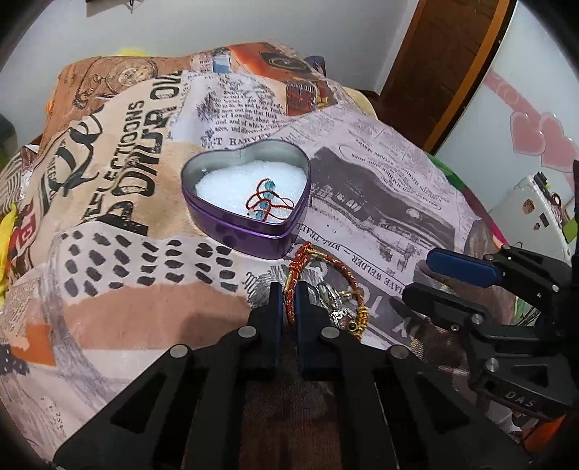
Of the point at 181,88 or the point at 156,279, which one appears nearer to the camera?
the point at 156,279

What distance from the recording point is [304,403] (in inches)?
3.22

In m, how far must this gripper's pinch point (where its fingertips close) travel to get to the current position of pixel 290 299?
0.009

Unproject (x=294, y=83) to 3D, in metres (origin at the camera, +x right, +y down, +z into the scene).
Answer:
(0.008, -0.261, 0.325)

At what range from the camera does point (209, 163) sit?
6.64 inches

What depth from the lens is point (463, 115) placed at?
0.738 meters

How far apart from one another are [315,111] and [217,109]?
0.139 m

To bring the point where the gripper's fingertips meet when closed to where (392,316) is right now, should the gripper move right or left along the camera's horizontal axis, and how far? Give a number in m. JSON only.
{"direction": "right", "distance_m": 0.066}

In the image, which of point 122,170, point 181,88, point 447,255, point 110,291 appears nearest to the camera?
point 110,291

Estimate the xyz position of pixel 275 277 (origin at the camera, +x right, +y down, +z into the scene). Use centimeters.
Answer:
(-0.9, 2.8, 13.9)

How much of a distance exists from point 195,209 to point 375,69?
7.215 ft

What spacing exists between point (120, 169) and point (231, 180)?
0.391 ft

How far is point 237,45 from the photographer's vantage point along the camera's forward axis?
0.505m

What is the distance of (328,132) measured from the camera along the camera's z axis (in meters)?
0.250

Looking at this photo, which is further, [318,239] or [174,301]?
[318,239]

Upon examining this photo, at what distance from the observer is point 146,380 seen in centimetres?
4.6

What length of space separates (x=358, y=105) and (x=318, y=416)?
19.18 inches

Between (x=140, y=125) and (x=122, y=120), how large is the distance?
3.4cm

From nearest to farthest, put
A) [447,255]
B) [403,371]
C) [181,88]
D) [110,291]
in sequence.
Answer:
[403,371], [110,291], [447,255], [181,88]

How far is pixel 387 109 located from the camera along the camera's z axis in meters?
1.728

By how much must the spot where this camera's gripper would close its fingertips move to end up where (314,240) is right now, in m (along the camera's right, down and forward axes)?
(0.018, -0.029, 0.030)

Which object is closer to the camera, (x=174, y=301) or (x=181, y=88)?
(x=174, y=301)

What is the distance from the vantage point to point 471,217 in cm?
20.1

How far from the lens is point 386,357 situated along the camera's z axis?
0.064 meters

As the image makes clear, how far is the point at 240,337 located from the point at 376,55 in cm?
218.7

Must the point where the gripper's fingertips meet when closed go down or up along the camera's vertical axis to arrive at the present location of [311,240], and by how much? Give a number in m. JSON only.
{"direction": "up", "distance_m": 0.030}

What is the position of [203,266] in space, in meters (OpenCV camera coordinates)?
(-0.054, 0.021, 0.131)
